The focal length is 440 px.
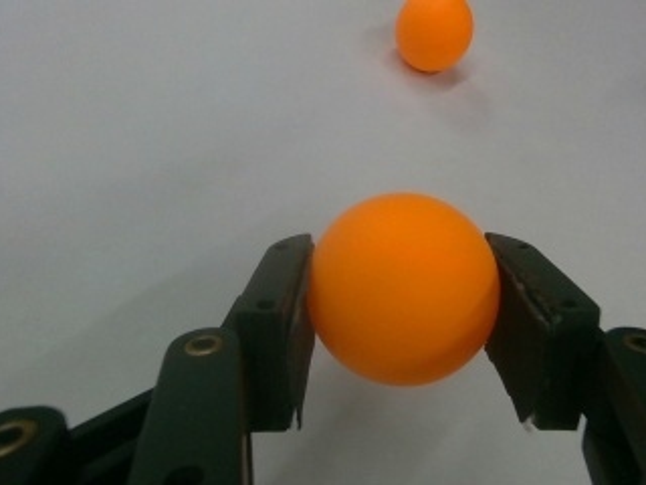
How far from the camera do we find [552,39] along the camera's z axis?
0.899 feet

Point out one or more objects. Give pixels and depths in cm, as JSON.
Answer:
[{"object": "held ball", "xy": [402, 289], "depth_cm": 7.3}]

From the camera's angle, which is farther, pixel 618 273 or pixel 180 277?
pixel 618 273

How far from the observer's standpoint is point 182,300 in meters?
0.144

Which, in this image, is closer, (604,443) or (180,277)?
(604,443)

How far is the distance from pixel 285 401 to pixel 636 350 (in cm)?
5.4

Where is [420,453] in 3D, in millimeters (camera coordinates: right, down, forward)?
(29, 63, 128)

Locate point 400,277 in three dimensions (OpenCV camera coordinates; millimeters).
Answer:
(13, 6, 73)

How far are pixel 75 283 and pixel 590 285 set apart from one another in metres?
0.189

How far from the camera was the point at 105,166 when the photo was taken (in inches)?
6.59

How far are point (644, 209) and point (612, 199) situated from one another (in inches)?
0.68

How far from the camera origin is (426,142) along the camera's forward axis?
202mm

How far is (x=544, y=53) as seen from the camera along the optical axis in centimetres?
26.2

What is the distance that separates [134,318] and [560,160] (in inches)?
7.90

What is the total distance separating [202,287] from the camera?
14.7 centimetres

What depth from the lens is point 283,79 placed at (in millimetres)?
210

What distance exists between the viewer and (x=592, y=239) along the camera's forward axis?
0.605 ft

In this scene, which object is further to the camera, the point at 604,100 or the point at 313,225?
the point at 604,100
